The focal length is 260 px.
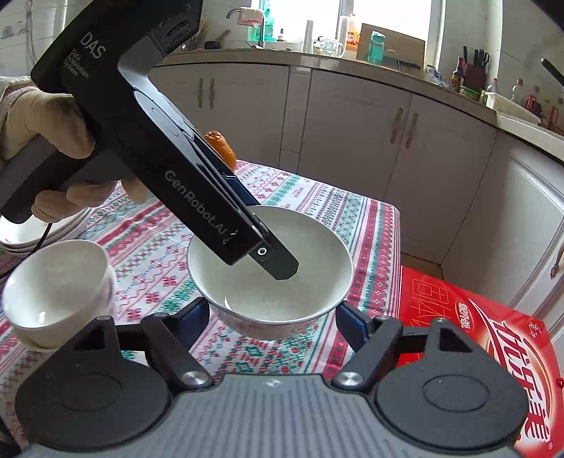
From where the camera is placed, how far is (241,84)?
3.109 ft

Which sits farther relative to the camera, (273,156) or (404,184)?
(273,156)

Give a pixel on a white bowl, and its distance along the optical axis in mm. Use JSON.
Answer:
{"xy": [264, 296], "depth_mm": 176}

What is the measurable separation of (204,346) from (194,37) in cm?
178.6

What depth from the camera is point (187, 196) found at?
8.9 cm

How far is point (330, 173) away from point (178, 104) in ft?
2.622

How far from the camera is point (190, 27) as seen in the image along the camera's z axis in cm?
11.3

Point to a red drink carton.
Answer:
(494, 352)

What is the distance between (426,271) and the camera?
104.5cm

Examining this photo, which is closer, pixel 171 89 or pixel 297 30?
pixel 171 89

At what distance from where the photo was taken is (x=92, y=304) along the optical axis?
14.6 centimetres

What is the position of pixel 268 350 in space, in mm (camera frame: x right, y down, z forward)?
(-4, 95, 218)

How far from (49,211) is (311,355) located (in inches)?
8.93

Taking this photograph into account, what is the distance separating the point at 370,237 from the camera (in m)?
0.375

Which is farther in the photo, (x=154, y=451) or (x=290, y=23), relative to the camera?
(x=290, y=23)

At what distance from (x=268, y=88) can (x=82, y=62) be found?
101.9 centimetres

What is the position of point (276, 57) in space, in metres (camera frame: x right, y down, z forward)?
(0.014, -0.701, 0.820)

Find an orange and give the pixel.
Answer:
(222,144)

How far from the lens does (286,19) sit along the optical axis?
3.765 feet

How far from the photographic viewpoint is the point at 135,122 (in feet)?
0.254
